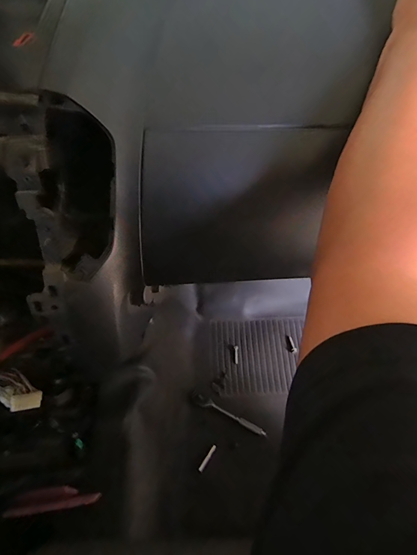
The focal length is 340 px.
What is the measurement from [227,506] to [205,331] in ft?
1.365

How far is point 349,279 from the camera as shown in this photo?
0.638ft

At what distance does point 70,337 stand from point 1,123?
23.7cm

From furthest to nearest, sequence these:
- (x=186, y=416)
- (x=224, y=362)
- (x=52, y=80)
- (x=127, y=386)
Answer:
(x=224, y=362)
(x=186, y=416)
(x=127, y=386)
(x=52, y=80)

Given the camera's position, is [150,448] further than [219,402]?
No

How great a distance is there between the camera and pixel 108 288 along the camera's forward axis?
14.71 inches

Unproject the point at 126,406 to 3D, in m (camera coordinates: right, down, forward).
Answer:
(-0.168, 0.265, 0.687)

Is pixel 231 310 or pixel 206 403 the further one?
pixel 231 310

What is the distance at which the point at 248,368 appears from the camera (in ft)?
2.970

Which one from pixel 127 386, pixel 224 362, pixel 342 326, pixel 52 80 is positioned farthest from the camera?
pixel 224 362

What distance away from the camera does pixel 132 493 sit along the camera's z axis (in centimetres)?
61.7

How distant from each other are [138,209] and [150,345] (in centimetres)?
50.2

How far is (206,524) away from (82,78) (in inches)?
31.28

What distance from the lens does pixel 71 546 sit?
50.9 cm

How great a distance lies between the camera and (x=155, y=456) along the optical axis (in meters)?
0.713

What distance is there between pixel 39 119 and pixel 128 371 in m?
0.508

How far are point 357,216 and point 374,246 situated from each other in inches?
0.97

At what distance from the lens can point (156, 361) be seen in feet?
2.545

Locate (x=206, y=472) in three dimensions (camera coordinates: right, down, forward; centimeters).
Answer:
(-0.4, 43.7, 75.1)

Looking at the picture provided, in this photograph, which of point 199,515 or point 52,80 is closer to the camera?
point 52,80

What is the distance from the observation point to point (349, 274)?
197 mm

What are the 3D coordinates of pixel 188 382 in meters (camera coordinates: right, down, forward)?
(-0.052, 0.270, 0.866)

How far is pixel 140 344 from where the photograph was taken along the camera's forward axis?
74.2 cm
